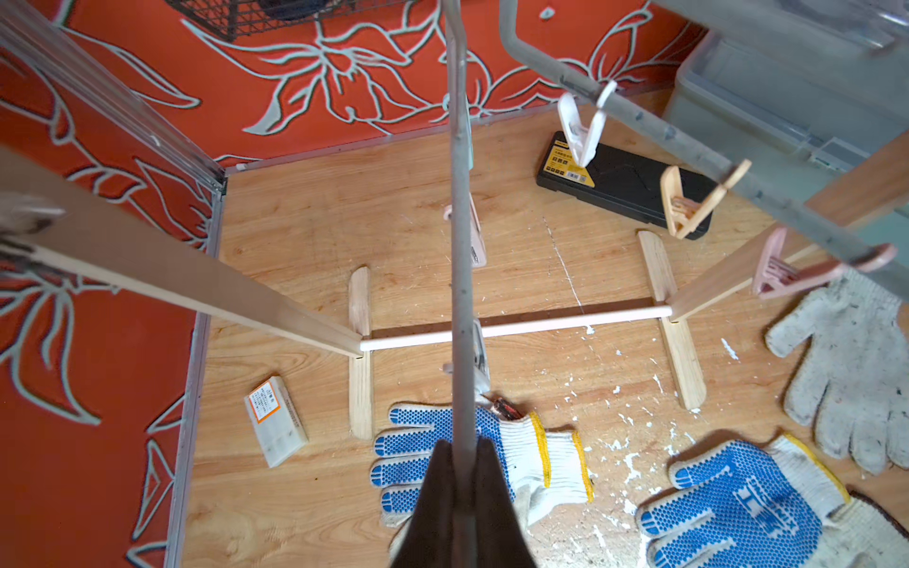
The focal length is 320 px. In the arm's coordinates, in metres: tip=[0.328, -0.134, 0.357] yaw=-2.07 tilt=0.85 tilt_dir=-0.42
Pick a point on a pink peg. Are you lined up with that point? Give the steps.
Pink peg: pixel (787, 275)
Where the gripper would land if it went straight down: (482, 419)
Error right in the image: about 0.205 m
Error up in the image: about 0.086 m
Image right, in the arm's axes = (cos(yaw), sin(yaw)) = (cos(-2.07), sin(-2.07)) = (-0.479, -0.878)
Image up, in the arm's axes = (-sin(yaw), cos(yaw)) = (0.878, -0.479)
Move = error right * image right + error up * image up = 0.205 * (-0.479, -0.878) + 0.086 * (0.878, -0.479) = (-0.023, -0.221) m
Target = tip + move = (0.328, -0.134) + (-0.023, -0.221) = (0.305, -0.355) m
Length of the move = sqrt((-0.023)^2 + (-0.221)^2) = 0.222 m
Lined up (within 0.02 m)? 0.222 >= 0.02, so no
